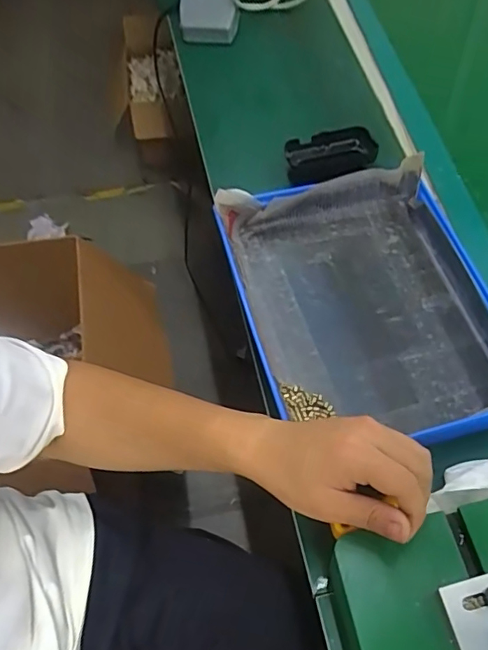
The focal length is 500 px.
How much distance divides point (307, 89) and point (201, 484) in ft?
2.69

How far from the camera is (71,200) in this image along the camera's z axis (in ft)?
6.23

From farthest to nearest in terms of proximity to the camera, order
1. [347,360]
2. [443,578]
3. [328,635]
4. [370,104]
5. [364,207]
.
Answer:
[370,104], [364,207], [347,360], [328,635], [443,578]

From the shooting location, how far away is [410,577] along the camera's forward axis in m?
0.29

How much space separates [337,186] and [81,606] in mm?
506

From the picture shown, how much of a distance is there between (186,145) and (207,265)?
40.6 cm

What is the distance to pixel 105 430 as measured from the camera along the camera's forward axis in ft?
1.42

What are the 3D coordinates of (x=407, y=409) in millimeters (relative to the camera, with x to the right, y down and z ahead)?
(154, 82, 446)

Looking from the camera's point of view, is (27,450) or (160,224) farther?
(160,224)

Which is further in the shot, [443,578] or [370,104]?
[370,104]

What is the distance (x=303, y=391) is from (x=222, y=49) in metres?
0.59

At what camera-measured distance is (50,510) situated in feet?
1.69

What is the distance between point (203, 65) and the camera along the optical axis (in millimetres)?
875

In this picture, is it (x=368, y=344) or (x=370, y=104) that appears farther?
(x=370, y=104)

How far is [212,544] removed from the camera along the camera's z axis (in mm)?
556

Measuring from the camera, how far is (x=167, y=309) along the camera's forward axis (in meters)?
1.53

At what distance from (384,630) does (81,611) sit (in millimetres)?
308

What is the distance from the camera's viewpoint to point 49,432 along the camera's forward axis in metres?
0.43

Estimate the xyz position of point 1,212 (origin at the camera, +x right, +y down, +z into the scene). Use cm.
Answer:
(-72.2, -28.9, 186.9)

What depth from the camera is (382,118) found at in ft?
2.39

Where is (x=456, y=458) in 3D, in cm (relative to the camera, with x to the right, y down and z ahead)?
(19.2, 12.2, 41.5)

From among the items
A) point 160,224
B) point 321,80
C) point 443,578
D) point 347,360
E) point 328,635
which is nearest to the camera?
point 443,578

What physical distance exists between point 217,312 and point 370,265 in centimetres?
91.8
